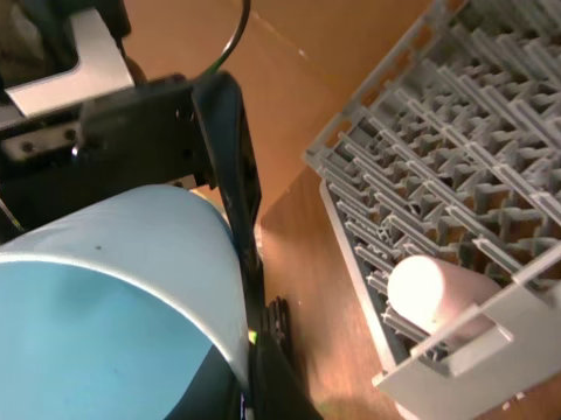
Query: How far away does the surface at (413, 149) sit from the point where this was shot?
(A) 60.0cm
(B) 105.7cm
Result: (A) 60.0cm
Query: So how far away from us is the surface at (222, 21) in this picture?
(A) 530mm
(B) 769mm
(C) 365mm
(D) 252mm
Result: (B) 769mm
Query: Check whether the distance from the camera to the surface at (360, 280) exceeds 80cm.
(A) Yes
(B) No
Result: (B) No
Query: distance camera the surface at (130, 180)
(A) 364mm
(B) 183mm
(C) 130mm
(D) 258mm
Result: (B) 183mm
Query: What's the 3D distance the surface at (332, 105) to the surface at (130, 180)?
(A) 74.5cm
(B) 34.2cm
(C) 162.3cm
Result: (A) 74.5cm
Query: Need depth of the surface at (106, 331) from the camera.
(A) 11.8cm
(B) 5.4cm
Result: (A) 11.8cm
